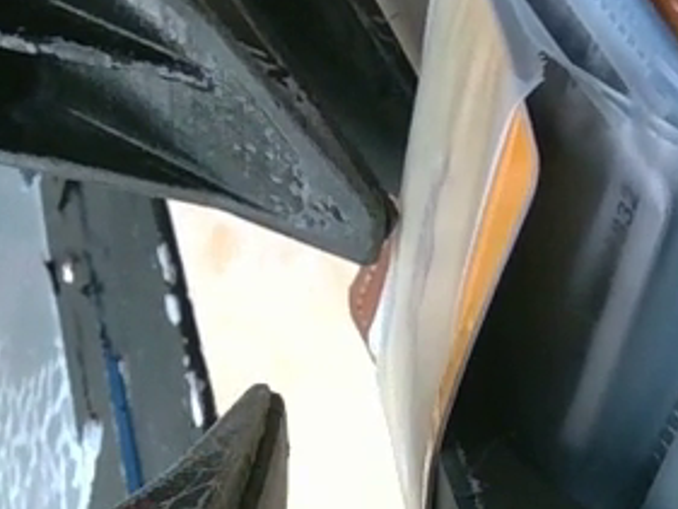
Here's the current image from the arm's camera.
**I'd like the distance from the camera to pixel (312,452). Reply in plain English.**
It's 22.7 centimetres away.

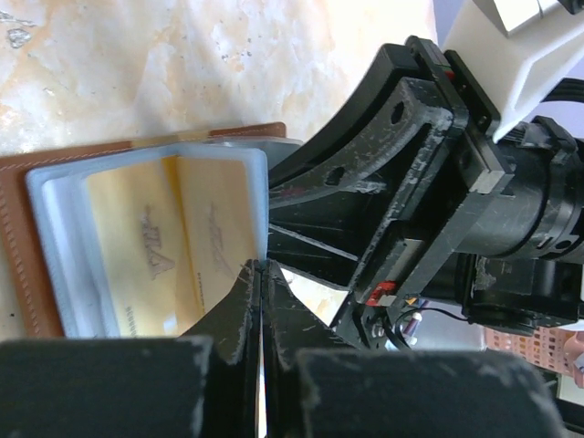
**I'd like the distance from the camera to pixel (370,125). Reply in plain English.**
It's 15.0 centimetres away.

